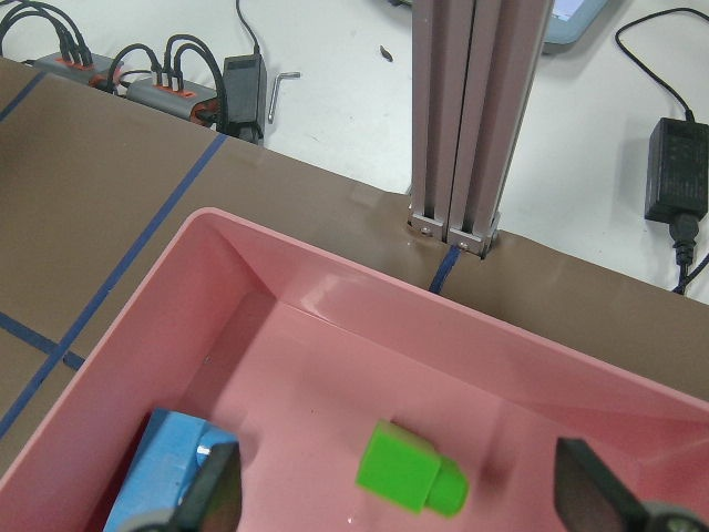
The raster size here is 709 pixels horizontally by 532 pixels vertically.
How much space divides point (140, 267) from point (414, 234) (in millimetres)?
232

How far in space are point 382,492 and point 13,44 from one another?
73.4 cm

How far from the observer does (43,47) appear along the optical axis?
0.667 meters

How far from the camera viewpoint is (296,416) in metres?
0.362

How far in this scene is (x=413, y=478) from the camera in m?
0.306

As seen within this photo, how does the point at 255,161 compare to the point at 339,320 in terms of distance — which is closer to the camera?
the point at 339,320

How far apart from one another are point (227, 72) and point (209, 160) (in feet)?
0.554

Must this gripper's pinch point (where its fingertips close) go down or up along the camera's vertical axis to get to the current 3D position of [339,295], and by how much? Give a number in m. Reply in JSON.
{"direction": "up", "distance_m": 0.038}

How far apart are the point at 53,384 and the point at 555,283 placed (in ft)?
1.285

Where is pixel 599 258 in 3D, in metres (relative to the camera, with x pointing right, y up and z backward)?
(0.227, 0.007, -0.480)

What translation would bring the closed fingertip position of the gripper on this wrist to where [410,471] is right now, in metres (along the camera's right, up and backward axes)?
(0.020, -0.065, -0.148)

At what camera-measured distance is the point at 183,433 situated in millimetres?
331

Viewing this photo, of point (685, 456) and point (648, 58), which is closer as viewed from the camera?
point (685, 456)

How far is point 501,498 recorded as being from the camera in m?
0.326

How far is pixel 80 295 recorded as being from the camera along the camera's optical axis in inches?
16.90

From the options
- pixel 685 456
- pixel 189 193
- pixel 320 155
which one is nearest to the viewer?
pixel 685 456

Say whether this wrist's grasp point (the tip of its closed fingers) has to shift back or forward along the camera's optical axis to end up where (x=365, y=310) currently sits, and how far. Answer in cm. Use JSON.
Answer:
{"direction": "forward", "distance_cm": 18.1}

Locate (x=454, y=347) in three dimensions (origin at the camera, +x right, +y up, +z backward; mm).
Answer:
(61, -51, -321)

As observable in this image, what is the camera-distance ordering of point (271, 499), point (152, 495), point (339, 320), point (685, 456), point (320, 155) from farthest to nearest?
point (320, 155) → point (339, 320) → point (271, 499) → point (152, 495) → point (685, 456)

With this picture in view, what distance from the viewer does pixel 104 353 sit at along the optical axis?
0.958 feet

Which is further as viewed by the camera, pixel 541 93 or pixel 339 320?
pixel 541 93

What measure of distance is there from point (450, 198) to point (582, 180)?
23.2 cm

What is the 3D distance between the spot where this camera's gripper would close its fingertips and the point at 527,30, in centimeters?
18.8

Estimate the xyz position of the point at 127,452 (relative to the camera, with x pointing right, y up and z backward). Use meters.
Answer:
(-0.153, -0.125, -0.343)

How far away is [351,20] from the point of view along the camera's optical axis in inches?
26.03

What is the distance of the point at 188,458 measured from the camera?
0.324m

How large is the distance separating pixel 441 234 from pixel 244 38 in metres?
0.429
